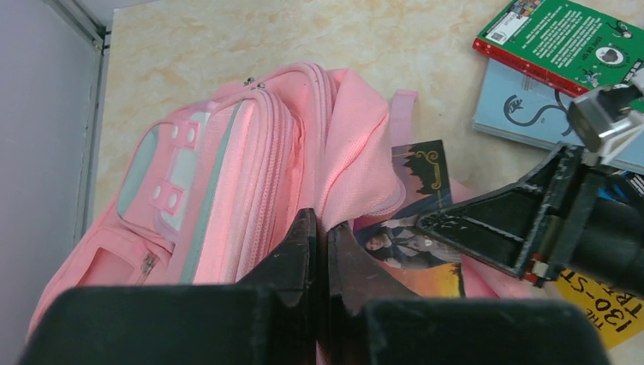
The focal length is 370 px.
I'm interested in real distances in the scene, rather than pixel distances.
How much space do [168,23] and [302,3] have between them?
0.214 meters

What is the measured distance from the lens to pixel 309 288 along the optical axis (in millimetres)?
78

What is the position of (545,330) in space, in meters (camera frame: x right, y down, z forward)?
(0.019, 0.013, 0.032)

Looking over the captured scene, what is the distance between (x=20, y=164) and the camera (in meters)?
0.450

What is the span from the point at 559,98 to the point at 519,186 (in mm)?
228

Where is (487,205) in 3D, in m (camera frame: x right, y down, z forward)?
(0.122, 0.017, 0.272)

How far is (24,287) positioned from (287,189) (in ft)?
1.465

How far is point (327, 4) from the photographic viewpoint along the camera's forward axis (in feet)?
1.790

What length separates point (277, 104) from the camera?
0.530 feet

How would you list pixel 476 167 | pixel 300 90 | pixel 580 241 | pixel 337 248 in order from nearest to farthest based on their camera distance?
pixel 337 248, pixel 300 90, pixel 580 241, pixel 476 167

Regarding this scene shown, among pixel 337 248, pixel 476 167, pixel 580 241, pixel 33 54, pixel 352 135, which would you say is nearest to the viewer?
pixel 337 248

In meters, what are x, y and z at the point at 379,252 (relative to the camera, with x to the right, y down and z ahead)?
(0.049, 0.059, 0.317)

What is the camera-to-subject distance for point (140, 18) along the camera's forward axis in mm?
583

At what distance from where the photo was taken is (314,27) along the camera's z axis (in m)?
0.533

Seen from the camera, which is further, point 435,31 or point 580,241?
point 435,31

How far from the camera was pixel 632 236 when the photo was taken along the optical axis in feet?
0.764

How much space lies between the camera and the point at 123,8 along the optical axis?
23.49 inches

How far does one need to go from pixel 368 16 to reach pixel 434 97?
0.534 ft

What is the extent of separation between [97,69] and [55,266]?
1.042 feet

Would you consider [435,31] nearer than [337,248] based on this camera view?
No

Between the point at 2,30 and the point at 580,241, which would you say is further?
the point at 2,30

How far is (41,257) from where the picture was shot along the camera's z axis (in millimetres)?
459

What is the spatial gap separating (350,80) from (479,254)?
0.177 meters
